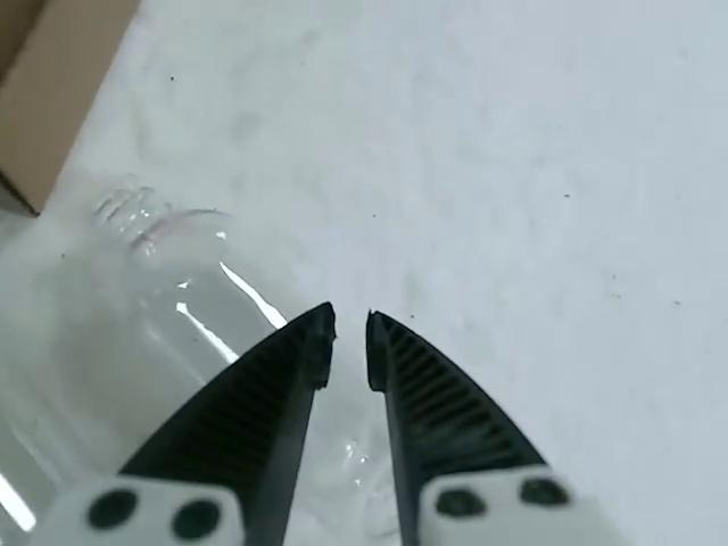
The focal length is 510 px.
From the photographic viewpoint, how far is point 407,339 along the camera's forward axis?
0.408ft

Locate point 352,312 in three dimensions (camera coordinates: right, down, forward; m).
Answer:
(-0.008, 0.013, 0.172)

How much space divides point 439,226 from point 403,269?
0.88 inches

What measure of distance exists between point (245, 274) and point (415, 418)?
0.09 m

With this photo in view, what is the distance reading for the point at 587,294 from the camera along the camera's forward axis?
20.4 centimetres

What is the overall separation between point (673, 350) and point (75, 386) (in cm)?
21.6

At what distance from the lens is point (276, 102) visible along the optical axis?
18.0 cm

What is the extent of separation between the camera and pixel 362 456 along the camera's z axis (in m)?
0.16

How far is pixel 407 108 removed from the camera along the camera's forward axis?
0.639 ft

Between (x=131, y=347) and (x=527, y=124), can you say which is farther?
(x=527, y=124)

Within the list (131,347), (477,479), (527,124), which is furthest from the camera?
(527,124)

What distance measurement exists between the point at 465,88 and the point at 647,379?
136 mm

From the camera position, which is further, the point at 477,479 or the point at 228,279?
the point at 228,279

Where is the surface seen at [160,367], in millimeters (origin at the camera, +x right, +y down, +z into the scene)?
(-62, 27, 150)

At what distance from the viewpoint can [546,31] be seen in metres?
0.22

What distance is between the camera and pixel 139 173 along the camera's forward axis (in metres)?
0.16

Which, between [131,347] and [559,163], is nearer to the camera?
[131,347]

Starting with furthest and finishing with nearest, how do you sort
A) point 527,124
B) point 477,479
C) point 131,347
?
point 527,124
point 131,347
point 477,479

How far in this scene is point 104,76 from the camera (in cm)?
16.4

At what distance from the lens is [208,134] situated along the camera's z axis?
0.17 metres

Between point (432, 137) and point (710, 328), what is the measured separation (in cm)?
14.5

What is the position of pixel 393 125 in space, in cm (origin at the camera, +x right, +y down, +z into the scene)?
(0.6, -5.5, 19.2)

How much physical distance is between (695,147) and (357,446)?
205 mm
